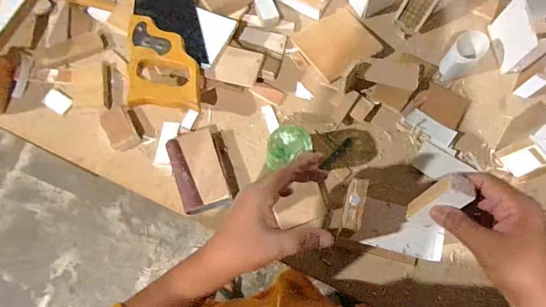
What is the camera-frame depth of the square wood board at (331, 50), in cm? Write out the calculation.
Edges: (307, 62), (364, 25)
Actual size across the view ≈ 10.3 cm
Size in pixels = sqrt((364 - 307)^2 + (62 - 25)^2) = 68 px
Focal length ≈ 360 px
Depth = focal length * actual size / size in pixels = 360 * 10.3 / 68 = 54.5 cm
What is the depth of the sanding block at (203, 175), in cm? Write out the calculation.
Edges: (191, 130), (214, 209)
Actual size across the view ≈ 11.4 cm
Size in pixels = sqrt((214 - 191)^2 + (209 - 130)^2) = 82 px
Depth = focal length * actual size / size in pixels = 360 * 11.4 / 82 = 50.0 cm
